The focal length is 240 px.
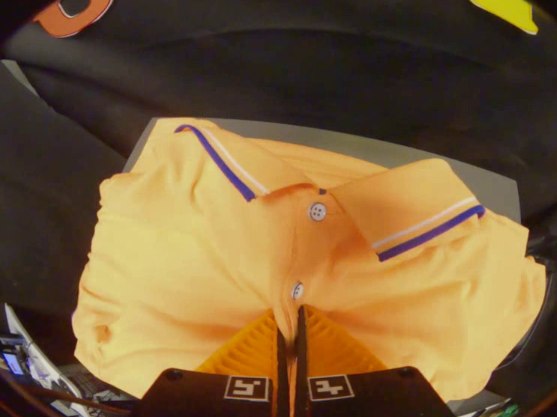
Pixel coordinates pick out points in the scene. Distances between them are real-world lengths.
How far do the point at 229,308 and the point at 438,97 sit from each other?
25.67 inches

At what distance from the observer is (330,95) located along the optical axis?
0.542 m

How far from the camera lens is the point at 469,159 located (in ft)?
2.270

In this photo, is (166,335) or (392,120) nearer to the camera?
(166,335)

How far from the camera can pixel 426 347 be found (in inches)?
4.19

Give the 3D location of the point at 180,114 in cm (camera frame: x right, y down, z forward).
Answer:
(-31.3, -33.8, 66.1)

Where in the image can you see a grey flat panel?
(483,183)

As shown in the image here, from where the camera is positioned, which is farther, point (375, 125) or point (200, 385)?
point (375, 125)

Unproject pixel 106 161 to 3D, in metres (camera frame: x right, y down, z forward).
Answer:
(-0.659, -0.211, 0.730)

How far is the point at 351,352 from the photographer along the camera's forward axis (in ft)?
0.279

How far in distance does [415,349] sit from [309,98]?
2.085 feet

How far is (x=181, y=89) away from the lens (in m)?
0.538

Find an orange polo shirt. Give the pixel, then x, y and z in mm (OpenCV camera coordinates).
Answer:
(183,257), at (-64, 37, 150)

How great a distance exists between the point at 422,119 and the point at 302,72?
375 millimetres

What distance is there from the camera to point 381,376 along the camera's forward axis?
0.184 ft

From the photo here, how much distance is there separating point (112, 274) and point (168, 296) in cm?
5.7

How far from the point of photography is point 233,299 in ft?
0.457

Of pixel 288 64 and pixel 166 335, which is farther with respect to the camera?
pixel 288 64

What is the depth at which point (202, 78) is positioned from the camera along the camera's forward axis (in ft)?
1.633
